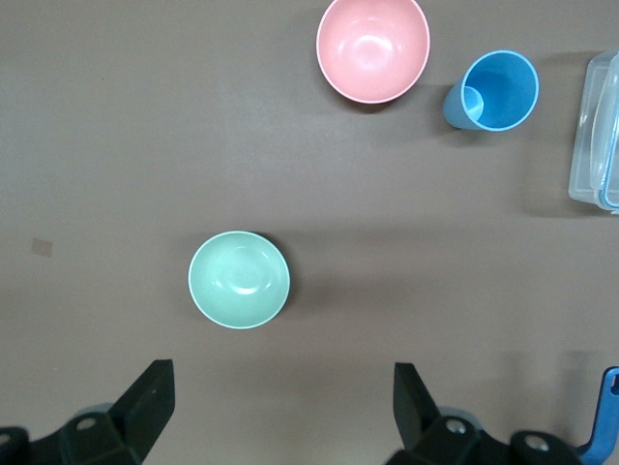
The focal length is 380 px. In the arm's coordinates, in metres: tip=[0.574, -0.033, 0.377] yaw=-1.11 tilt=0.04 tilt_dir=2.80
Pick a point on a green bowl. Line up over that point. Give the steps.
Green bowl: at (239, 275)
Going straight down, the gripper lands at: (308, 238)
Gap right in the picture ≈ -0.101 m
Gap up in the picture ≈ -0.051 m
Picture right, in the arm's axes = (cos(yaw), sin(yaw)) = (cos(-1.11), sin(-1.11)) = (0.445, -0.896)
Picture up, in the arm's axes = (-sin(yaw), cos(yaw)) = (0.896, 0.445)
Move = gap right * picture right + gap up * picture up = -0.101 * (0.445, -0.896) + (-0.051) * (0.896, 0.445) = (-0.091, 0.068) m
Target = tip + move = (0.574, -0.033) + (-0.091, 0.068) = (0.483, 0.035) m
Length of the move = sqrt((-0.091)^2 + 0.068^2) = 0.114 m
Lined up to begin with (within 0.02 m)? 0.114 >= 0.02, so no
